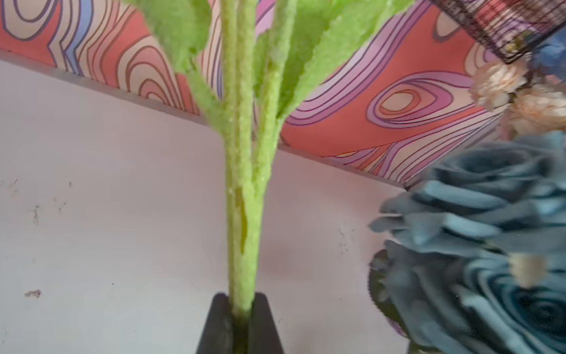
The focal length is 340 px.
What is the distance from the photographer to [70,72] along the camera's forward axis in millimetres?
488

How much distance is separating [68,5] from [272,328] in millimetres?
515

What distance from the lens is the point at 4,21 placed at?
405 mm

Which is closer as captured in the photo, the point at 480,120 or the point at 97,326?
the point at 97,326

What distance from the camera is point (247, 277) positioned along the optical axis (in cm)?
8.7

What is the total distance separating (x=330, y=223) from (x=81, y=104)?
0.473m

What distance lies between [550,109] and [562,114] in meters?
0.012

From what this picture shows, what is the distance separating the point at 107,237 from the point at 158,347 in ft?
0.414

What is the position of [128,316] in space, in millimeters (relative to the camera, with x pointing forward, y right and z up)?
(369, -168, -138)

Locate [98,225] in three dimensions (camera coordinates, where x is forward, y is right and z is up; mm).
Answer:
(391, -222, -53)

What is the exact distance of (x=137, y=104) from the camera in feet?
1.715

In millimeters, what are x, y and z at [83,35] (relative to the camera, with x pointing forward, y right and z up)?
(451, -301, 198)

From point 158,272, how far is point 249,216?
37.3 cm

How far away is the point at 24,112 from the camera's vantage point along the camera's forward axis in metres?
0.396

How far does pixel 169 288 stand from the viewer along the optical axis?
41.2 cm

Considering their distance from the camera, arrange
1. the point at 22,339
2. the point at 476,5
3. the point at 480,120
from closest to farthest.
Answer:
the point at 22,339
the point at 476,5
the point at 480,120

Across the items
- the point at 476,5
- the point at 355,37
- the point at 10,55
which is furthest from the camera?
the point at 476,5

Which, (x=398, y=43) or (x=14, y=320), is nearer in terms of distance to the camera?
(x=14, y=320)

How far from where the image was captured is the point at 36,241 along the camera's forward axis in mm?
341

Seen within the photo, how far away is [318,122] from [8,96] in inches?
21.47

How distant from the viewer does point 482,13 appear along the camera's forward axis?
60.9 cm

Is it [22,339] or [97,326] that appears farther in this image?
[97,326]

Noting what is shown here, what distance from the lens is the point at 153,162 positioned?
48.7 centimetres
